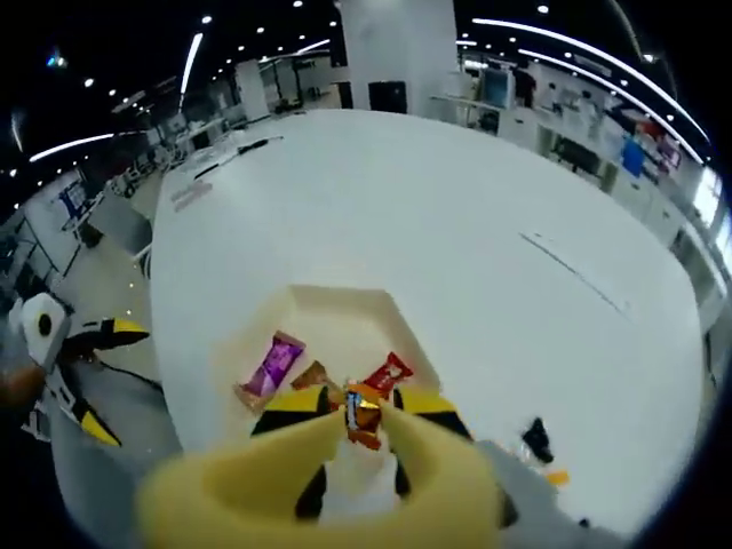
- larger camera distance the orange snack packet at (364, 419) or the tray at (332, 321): The tray.
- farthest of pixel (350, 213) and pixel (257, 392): Pixel (350, 213).
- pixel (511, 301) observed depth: 10 inches.
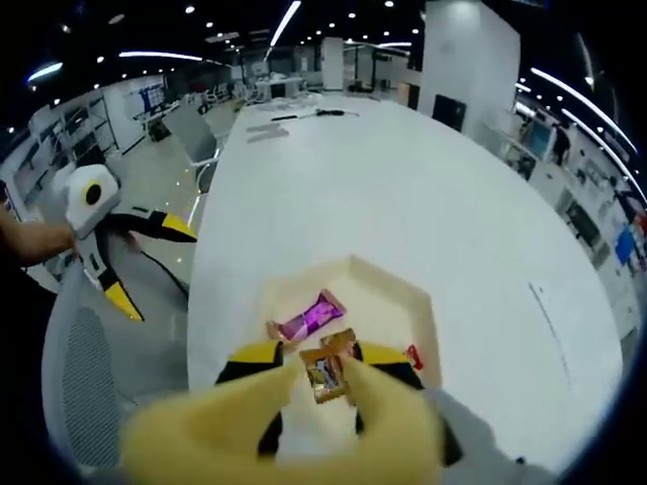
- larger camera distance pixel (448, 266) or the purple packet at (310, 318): Pixel (448, 266).
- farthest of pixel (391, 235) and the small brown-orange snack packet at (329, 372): Pixel (391, 235).
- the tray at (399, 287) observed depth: 10 inches.
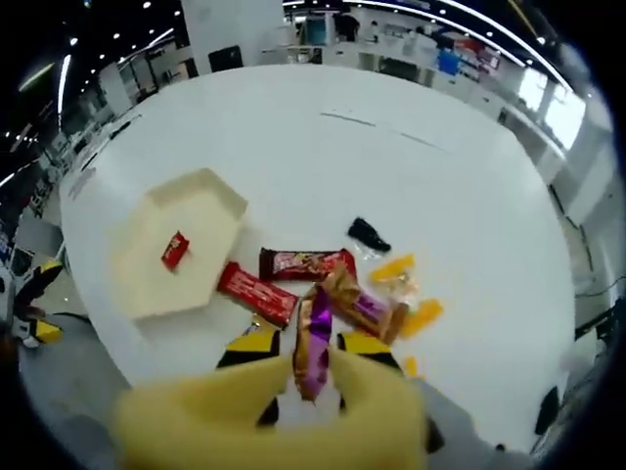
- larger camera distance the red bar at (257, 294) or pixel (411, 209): Pixel (411, 209).
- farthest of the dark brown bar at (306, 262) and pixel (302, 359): The dark brown bar at (306, 262).
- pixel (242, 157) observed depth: 12 inches.
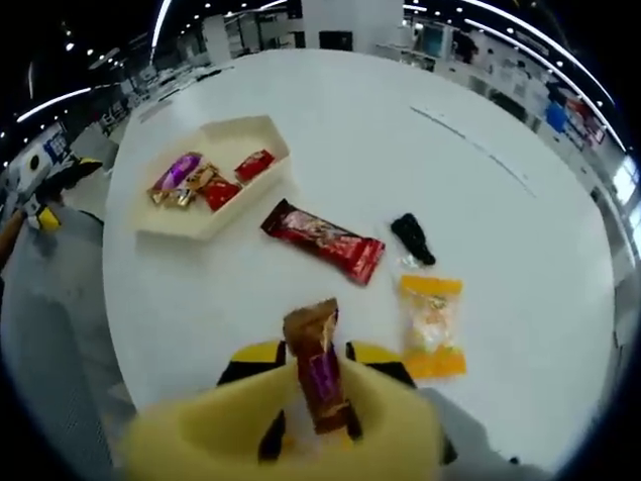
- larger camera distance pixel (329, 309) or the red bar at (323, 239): The red bar at (323, 239).
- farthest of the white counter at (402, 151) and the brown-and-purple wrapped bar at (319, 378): The white counter.
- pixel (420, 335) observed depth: 5 inches.
